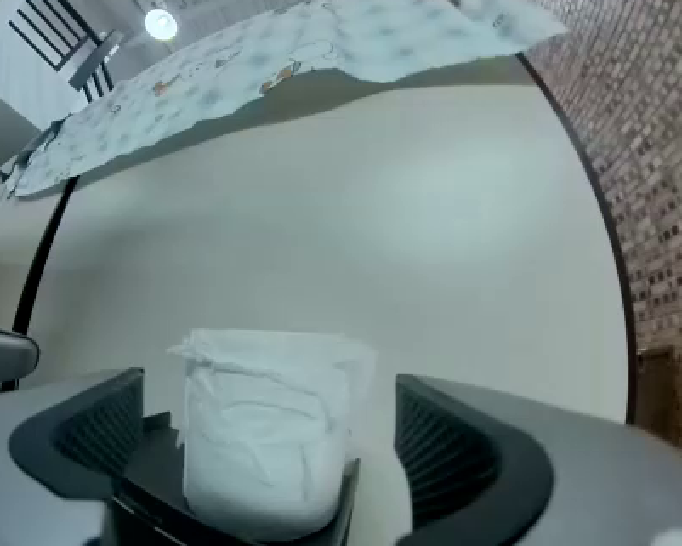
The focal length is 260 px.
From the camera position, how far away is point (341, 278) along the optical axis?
0.214m

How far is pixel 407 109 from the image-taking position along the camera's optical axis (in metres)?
0.252

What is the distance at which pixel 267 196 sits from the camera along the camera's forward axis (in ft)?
0.817

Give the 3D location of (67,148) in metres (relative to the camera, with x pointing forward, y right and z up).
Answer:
(0.379, -0.707, 0.327)

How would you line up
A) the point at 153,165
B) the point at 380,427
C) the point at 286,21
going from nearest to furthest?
the point at 380,427 < the point at 153,165 < the point at 286,21

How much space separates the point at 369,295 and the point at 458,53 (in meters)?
0.288

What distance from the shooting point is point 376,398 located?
0.185 m

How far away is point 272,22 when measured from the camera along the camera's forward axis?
0.363m

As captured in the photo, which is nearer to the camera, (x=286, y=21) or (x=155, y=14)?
(x=286, y=21)

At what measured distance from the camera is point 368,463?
17.2 cm

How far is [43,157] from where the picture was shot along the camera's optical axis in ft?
1.324

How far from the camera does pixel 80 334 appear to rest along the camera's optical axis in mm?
242

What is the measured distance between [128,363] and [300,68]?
0.396m

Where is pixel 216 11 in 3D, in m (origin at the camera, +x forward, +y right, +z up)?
(2.014, -1.325, 3.329)

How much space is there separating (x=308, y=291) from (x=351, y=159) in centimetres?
13.8

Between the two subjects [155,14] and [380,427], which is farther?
[155,14]

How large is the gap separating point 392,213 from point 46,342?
0.553 meters

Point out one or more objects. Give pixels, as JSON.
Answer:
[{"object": "toilet paper roll", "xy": [259, 422]}]
